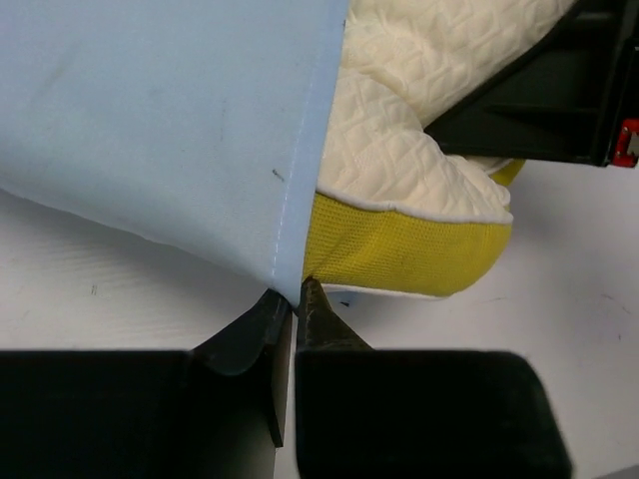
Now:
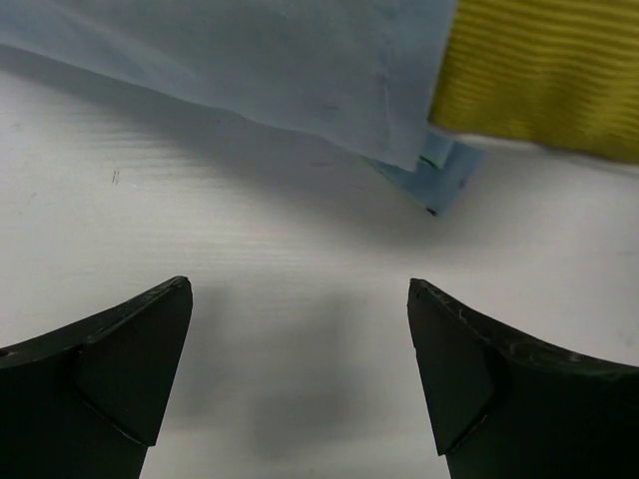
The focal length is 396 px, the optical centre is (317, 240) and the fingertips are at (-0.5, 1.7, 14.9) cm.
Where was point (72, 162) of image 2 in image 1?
[56, 282]
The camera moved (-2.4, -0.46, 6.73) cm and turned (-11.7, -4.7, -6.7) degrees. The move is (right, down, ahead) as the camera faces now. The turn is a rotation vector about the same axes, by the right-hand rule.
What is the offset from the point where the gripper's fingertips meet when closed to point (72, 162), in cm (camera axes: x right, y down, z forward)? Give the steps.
Same point in image 1: (56, 282)
Lens distortion: too large to triangulate
Depth ≈ 19.1 cm
Right of the camera ≈ -12.1 cm
Down from the camera ≈ -3.8 cm
From the fingertips = (right, down, depth) − fingertips = (-12.1, -3.8, 19.1) − (-0.5, 1.7, 14.9) = (-11.6, -5.5, 4.2) cm
Between the fingers? no
